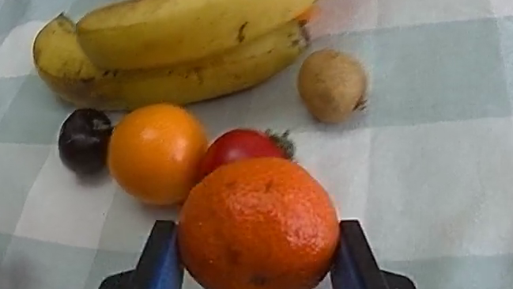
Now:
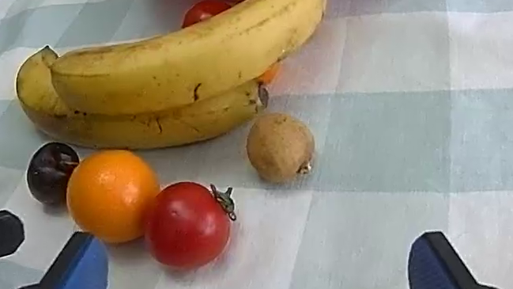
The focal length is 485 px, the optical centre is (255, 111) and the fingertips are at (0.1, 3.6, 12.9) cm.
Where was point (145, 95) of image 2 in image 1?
[187, 41]
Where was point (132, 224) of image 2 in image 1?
[185, 181]
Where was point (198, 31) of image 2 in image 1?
out of view
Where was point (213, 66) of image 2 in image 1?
[258, 2]
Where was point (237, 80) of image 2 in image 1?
[283, 17]
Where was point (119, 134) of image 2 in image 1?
[155, 92]
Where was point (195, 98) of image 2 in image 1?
[240, 40]
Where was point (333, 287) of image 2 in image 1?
[410, 222]
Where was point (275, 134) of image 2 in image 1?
[331, 69]
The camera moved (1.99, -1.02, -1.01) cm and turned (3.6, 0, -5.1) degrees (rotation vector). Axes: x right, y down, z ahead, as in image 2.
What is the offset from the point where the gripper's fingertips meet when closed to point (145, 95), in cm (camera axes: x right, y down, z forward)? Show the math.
Match in image 1: (187, 41)
Lens distortion: small
Without the rotation = (187, 41) rotated by (-3.6, 0, 5.1) degrees = (193, 66)
Shift in x = 193 - 145 = 48 px
Pixels from centre = 193 - 255 = -62 px
Depth = (focal length * move right - pixels from centre * move ahead) / shift = (485 * 1.99 - (-62) * (-1.01)) / 48 = (965.15 - 62.62) / 48 = 902.53 / 48 = 18.8 cm
Right of the camera = (x - centre x) * depth / focal length = (145 - 255) * 18.8 / 485 = -4.3 cm
Down from the camera = (y - centre y) * depth / focal length = (95 - 111) * 18.8 / 485 = -0.6 cm
From the fingertips = (right, down, depth) - fingertips = (-4.3, -0.6, 18.8) - (0.1, 3.6, 12.9) = (-4.4, -4.2, 5.9) cm
Would the fingertips close on that exact spot? no
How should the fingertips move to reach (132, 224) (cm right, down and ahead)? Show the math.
Match in image 1: (185, 181)
Lens distortion: too large to triangulate
Depth by eye ≈ 17.3 cm
Right of the camera ≈ -4.6 cm
Down from the camera ≈ 4.2 cm
From the fingertips = (right, down, depth) - fingertips = (-4.6, 4.2, 17.3) - (0.1, 3.6, 12.9) = (-4.7, 0.6, 4.4) cm
Would the fingertips close on that exact spot? no
